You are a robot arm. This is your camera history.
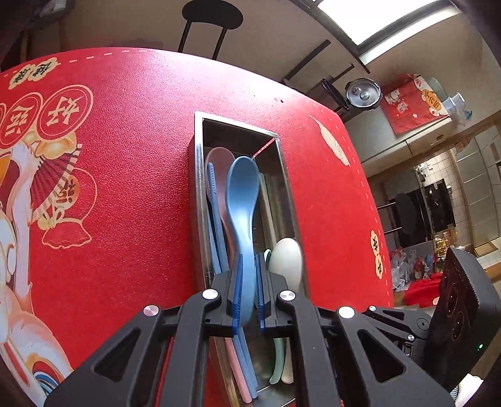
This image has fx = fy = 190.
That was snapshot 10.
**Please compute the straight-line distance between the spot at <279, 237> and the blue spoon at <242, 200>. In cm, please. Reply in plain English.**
Measured in 3D, the distance from the spot at <279, 237> to the blue spoon at <242, 200> is 5.9cm.

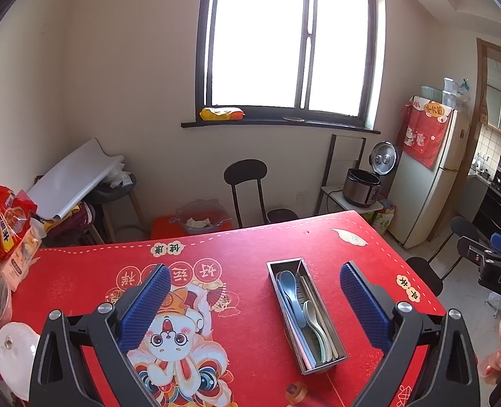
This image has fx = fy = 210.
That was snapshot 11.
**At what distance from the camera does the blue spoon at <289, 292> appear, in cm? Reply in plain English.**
Judging by eye, the blue spoon at <289, 292> is 45.0cm from the camera.

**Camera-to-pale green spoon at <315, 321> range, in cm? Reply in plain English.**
The photo places the pale green spoon at <315, 321> at a depth of 38.9cm.

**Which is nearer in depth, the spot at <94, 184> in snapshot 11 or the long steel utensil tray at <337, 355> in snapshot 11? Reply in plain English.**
In the comparison between the spot at <94, 184> in snapshot 11 and the long steel utensil tray at <337, 355> in snapshot 11, the closer to the camera is the long steel utensil tray at <337, 355> in snapshot 11.

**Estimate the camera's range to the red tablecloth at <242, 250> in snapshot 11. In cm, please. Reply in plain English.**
Measured from the camera, the red tablecloth at <242, 250> in snapshot 11 is 58.8cm away.

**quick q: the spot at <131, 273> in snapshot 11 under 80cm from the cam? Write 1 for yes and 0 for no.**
1

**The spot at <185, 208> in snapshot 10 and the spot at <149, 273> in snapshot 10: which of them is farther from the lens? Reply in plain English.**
Between the spot at <185, 208> in snapshot 10 and the spot at <149, 273> in snapshot 10, the one lying at greater depth is the spot at <185, 208> in snapshot 10.

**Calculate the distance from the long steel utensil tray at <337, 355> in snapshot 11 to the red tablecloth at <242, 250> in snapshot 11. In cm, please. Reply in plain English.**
Measured in 3D, the distance from the long steel utensil tray at <337, 355> in snapshot 11 to the red tablecloth at <242, 250> in snapshot 11 is 38.1cm.

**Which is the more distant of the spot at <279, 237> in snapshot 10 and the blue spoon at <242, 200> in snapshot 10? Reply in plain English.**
Given the spot at <279, 237> in snapshot 10 and the blue spoon at <242, 200> in snapshot 10, the farther one from the lens is the spot at <279, 237> in snapshot 10.

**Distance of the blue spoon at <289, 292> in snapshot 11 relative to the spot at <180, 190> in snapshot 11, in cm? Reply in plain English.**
The segment joining the spot at <180, 190> in snapshot 11 and the blue spoon at <289, 292> in snapshot 11 has a length of 104.1cm.

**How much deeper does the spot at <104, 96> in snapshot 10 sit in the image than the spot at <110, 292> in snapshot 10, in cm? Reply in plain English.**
The spot at <104, 96> in snapshot 10 is more remote from the camera than the spot at <110, 292> in snapshot 10 by 3.2cm.

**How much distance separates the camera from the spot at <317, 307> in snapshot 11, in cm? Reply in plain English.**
The camera is separated from the spot at <317, 307> in snapshot 11 by 41.4cm.

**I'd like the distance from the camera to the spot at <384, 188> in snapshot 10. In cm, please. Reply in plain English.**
The spot at <384, 188> in snapshot 10 appears at a camera distance of 276.4cm.

